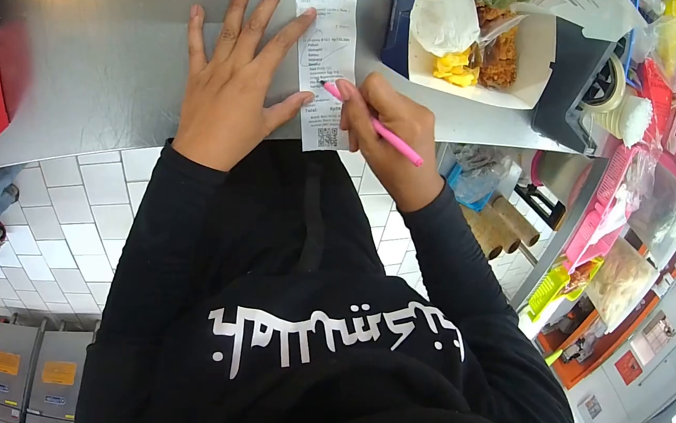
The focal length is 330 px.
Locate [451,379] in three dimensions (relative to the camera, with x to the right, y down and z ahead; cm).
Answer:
(8.8, 12.4, 20.8)

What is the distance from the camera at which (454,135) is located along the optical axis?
1.246 ft

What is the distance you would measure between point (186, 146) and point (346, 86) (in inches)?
5.14

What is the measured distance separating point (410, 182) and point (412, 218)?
0.193ft

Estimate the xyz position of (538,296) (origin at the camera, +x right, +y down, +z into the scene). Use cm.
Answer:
(62.0, 25.5, 83.2)

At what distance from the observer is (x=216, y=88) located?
233 mm

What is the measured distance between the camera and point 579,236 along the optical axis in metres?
0.72

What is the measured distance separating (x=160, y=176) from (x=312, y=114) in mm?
158

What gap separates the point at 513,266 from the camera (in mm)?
2549

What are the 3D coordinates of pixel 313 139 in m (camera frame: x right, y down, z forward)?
(-0.025, -0.075, 0.329)

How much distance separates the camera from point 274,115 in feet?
0.89

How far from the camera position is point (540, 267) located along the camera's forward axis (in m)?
0.86

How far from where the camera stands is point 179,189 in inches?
9.33

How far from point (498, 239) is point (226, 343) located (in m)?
1.41

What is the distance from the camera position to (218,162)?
0.23 meters

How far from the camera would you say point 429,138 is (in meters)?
0.25

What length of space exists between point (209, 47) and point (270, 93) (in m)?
0.07
